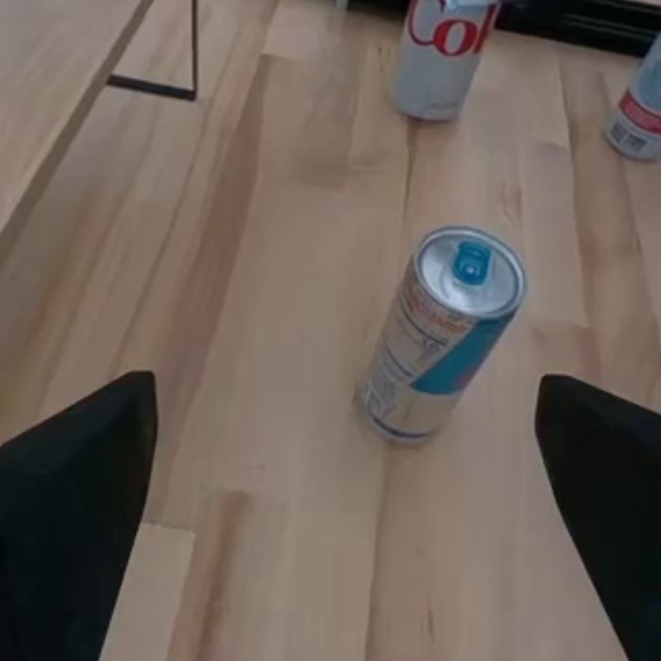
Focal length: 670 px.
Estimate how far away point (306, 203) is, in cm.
49.6
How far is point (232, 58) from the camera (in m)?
0.589
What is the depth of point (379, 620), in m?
0.333
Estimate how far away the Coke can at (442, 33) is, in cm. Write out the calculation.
True size ≈ 6.1 cm
Edge pixels: (405, 21), (481, 46)
Size in pixels = √((481 - 405)² + (46 - 21)²) = 80 px
Distance from the camera = focal length · true size / size in pixels = 670 · 6.1 / 80 = 51.1 cm
